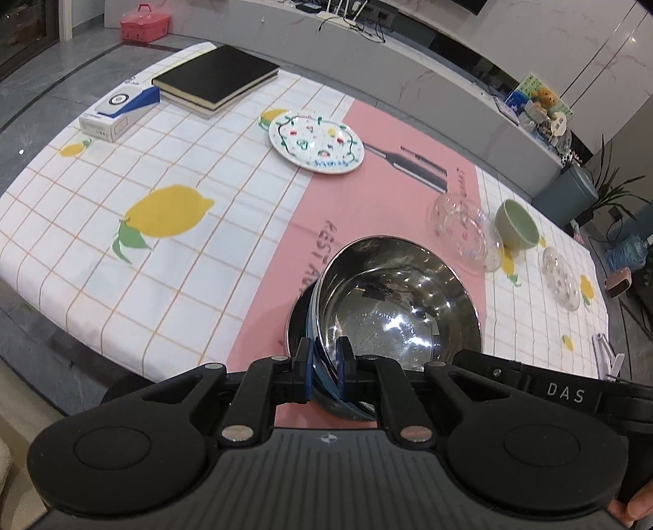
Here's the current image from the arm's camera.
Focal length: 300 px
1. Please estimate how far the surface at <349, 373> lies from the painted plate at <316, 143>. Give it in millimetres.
408 millimetres.
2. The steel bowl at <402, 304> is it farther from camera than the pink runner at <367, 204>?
No.
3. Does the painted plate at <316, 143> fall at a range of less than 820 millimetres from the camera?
Yes.
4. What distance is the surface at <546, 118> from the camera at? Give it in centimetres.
125.1 centimetres.
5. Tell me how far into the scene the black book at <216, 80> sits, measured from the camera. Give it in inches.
16.4 inches.
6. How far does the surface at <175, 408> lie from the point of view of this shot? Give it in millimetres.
64 millimetres.
